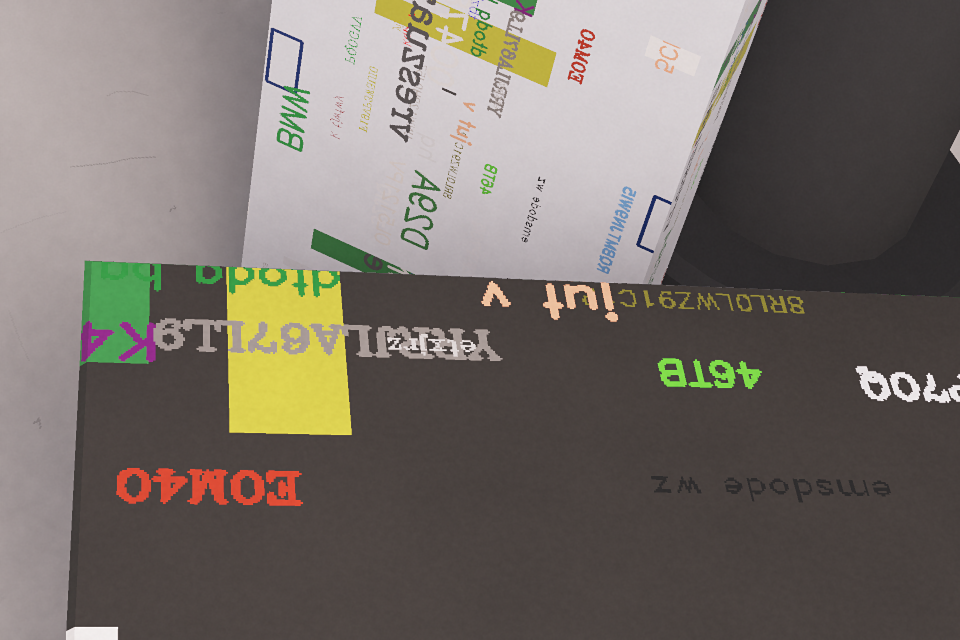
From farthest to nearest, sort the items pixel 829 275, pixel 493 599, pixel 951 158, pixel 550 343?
pixel 951 158
pixel 829 275
pixel 550 343
pixel 493 599

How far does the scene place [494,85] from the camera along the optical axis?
34.2 centimetres

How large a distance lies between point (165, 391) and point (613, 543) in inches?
1.97

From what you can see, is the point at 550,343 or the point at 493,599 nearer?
the point at 493,599

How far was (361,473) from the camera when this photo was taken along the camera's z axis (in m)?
0.187

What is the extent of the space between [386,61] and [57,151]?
17.5cm

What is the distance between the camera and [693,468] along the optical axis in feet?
0.641

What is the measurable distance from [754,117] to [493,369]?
0.263 metres

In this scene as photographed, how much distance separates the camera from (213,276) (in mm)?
201

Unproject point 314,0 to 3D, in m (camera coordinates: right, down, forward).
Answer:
(-0.032, -0.062, 0.347)

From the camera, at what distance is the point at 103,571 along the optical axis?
0.174 metres

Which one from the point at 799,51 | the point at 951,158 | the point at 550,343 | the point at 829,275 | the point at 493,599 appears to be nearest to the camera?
the point at 493,599

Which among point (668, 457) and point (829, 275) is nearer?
point (668, 457)

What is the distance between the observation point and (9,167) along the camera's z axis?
487mm

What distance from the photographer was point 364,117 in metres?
0.362

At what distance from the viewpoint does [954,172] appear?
503 millimetres

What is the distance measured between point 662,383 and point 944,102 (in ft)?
0.831

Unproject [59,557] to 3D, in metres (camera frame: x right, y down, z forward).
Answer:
(-0.097, 0.054, 0.409)

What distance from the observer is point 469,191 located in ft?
1.192

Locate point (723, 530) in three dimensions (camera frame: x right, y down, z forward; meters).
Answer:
(0.026, 0.022, 0.191)

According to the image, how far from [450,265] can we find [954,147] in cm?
24.8

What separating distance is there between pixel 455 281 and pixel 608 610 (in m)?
0.046

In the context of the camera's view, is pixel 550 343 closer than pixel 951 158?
Yes
